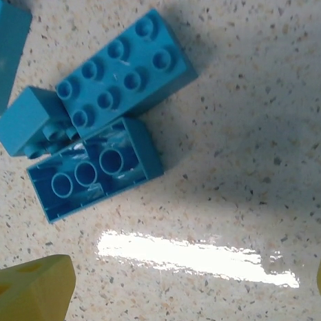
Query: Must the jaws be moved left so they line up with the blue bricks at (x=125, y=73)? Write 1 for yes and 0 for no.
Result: 1
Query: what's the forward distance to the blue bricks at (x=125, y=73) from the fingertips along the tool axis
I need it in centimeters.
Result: 6.2 cm
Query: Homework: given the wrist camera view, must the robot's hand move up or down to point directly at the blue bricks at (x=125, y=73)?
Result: up
